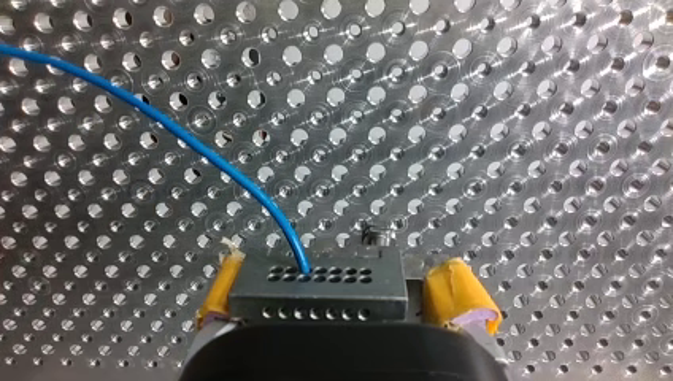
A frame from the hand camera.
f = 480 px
Operator: Seen from the camera, which is farther off, pixel (x=373, y=18) or pixel (x=180, y=251)? Return JSON.
Robot: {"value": "pixel (x=180, y=251)"}
Operator: how far is pixel (x=53, y=183) from pixel (x=5, y=123) in real life
(in inches) Return JSON.
Robot: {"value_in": 1.5}
Operator: So how far away from us is pixel (x=5, y=123) in this picture, in inches? Return JSON.
Robot: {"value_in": 10.0}
Operator: what's the real distance pixel (x=180, y=251) to pixel (x=124, y=275)
(in inches) Return JSON.
Robot: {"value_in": 1.6}
Operator: Roughly how far is pixel (x=373, y=18) from pixel (x=149, y=172) in the actual scene, in inches? Return JSON.
Robot: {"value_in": 5.6}
Operator: How far away does pixel (x=53, y=183) sit from the point where this was shot, in inches? Return JSON.
Robot: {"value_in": 10.5}
